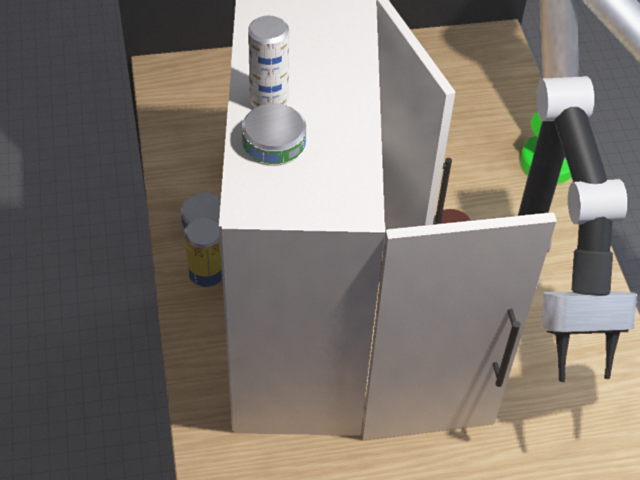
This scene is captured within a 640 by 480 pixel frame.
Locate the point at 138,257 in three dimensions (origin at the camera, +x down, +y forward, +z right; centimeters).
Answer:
(4.8, 314.3, -49.5)

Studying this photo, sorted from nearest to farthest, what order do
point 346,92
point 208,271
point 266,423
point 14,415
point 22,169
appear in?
point 346,92
point 266,423
point 208,271
point 14,415
point 22,169

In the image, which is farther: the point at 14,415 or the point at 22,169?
the point at 22,169

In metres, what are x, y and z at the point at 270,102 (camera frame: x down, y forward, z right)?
(-0.184, 1.545, -0.066)

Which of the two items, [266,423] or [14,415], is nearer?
[266,423]

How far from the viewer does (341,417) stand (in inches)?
71.61

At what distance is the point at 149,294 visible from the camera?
3.069 m

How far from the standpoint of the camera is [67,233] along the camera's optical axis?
3187 mm

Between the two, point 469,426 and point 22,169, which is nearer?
point 469,426

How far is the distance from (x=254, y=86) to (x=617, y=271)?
0.875 metres

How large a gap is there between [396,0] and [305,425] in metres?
0.985

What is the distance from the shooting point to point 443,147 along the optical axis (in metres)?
1.691

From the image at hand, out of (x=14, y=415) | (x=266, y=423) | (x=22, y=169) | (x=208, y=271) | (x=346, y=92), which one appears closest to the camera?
(x=346, y=92)

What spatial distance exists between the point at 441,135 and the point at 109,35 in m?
2.243

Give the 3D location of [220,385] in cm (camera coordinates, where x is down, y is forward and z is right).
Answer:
(24.2, 191.5, -16.5)

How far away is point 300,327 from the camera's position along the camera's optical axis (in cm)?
161.7

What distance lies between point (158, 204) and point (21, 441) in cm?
94.8

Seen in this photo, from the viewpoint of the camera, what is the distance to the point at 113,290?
121.02 inches

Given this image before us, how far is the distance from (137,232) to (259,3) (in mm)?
1585

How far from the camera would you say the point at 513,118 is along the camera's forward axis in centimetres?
231.3

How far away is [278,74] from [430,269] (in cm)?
32.4

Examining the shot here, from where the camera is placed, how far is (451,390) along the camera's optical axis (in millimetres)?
1773

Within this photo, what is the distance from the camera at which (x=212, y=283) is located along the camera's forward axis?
202.8cm
